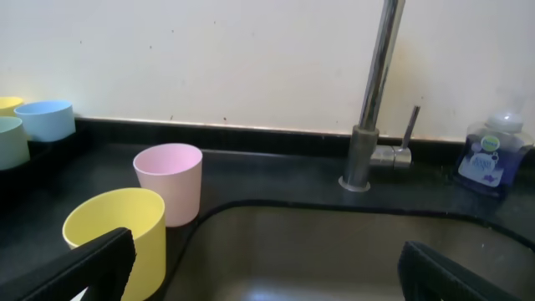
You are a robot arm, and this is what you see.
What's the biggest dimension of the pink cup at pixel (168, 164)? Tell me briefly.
Roughly 3.9 inches.
